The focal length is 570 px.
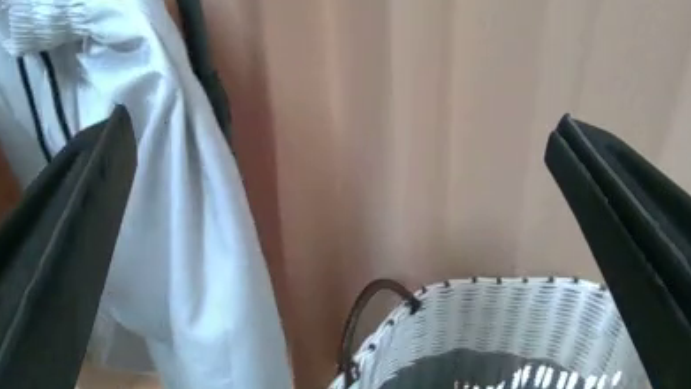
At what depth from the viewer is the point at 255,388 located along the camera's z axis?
441 millimetres

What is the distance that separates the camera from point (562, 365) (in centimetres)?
81.1

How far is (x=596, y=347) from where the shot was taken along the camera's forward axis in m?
0.753

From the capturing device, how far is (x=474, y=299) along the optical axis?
2.553 ft

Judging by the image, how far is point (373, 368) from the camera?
0.692m

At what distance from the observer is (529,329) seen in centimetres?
81.2

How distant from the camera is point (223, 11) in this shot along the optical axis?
613 mm

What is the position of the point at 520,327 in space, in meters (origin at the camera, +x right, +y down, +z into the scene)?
(0.235, 0.180, 0.815)

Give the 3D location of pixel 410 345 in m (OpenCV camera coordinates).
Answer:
(0.081, 0.192, 0.759)

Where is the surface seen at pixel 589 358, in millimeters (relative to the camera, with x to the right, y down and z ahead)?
(307, 206, 769)

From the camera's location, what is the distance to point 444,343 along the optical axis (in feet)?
2.658

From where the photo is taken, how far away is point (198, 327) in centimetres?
40.6
